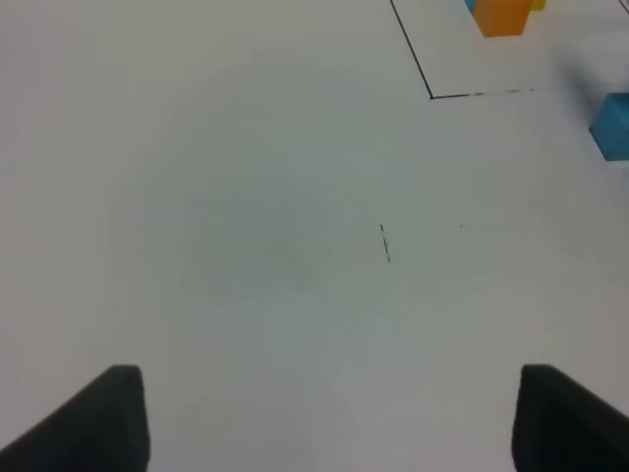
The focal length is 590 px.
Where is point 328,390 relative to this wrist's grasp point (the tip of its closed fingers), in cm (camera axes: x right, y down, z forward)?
(0.2, 6.3, 24.6)

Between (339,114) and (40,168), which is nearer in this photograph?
(40,168)

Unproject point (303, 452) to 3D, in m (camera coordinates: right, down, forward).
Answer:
(-0.010, 0.123, 0.347)

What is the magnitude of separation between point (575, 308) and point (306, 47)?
1.107 feet

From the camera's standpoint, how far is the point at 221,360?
0.379 metres

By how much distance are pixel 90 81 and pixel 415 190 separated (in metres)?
0.301

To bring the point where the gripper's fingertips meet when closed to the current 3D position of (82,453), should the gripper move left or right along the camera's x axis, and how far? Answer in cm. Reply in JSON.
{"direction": "left", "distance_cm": 4.3}

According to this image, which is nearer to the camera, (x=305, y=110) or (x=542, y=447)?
(x=542, y=447)

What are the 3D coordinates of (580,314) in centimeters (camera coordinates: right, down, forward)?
(17.7, 5.1, 41.0)

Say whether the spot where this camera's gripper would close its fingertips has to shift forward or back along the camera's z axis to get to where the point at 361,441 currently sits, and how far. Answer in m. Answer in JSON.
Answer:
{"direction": "forward", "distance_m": 0.229}

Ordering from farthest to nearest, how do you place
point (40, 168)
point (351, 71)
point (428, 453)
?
point (351, 71)
point (40, 168)
point (428, 453)

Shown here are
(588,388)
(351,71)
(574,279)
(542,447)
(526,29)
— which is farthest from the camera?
(526,29)

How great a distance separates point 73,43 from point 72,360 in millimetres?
325

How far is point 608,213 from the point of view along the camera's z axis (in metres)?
0.464

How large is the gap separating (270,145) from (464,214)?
167mm

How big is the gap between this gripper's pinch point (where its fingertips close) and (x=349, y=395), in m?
0.254

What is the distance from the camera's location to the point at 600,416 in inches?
3.97

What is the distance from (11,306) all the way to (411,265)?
272mm

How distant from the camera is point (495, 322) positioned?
0.404 metres

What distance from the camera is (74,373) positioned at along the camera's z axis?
37.1 cm

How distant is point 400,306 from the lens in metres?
0.408

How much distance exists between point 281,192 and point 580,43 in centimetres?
34.8

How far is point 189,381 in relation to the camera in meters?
0.370

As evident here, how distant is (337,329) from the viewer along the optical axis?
0.396 meters

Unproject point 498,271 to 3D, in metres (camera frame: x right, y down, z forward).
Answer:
(0.128, 0.023, 0.428)

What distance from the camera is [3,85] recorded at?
0.522 metres

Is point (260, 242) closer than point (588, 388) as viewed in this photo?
No
